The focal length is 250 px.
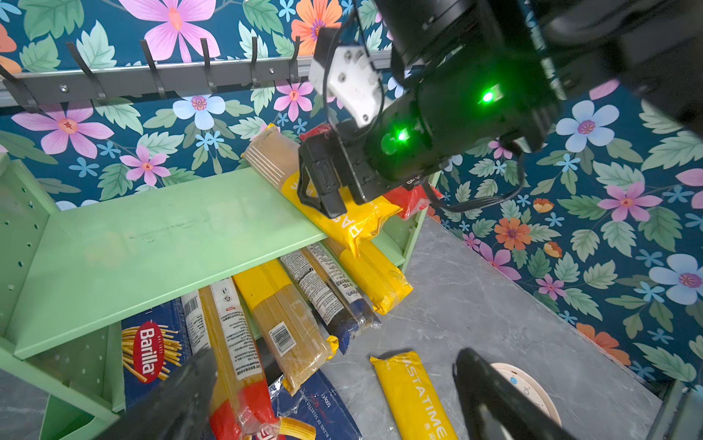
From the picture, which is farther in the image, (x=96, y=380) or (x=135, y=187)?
(x=135, y=187)

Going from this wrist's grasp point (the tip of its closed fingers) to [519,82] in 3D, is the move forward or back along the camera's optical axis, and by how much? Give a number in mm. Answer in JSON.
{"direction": "forward", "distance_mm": 31}

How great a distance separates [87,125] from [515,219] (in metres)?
0.906

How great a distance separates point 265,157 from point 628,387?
76.4cm

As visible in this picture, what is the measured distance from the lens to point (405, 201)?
1.049 ft

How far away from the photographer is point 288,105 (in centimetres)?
55.1

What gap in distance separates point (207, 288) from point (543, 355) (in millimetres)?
646

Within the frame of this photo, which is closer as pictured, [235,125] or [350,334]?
[350,334]

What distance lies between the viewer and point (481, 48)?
12.9 centimetres

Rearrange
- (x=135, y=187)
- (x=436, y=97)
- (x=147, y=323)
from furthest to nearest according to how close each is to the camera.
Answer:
(x=135, y=187), (x=147, y=323), (x=436, y=97)

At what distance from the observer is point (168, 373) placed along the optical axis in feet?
0.967

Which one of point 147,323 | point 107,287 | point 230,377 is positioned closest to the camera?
point 107,287

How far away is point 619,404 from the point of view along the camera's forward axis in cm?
43.7

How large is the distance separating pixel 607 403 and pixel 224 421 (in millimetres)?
638

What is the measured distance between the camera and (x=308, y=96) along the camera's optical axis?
1.849 feet

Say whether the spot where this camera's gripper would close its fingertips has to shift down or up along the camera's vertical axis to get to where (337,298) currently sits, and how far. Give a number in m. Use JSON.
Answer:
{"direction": "down", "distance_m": 0.060}

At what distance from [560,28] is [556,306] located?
0.736 m

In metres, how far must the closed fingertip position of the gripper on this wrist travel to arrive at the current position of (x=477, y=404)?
0.049

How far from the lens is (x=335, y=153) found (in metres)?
0.210

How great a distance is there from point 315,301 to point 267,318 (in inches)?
2.97

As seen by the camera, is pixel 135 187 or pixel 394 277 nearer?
pixel 394 277

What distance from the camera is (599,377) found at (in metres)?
0.467

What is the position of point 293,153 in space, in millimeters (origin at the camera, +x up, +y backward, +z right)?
(99, -381, -69)

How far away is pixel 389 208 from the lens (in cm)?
30.0

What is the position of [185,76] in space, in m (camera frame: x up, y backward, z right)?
(0.221, -0.399, -0.245)

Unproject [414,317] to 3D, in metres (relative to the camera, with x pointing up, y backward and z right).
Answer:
(-0.196, -0.540, 0.170)

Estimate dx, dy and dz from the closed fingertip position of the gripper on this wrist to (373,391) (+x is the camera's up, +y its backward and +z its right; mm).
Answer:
(-230, -343, 66)
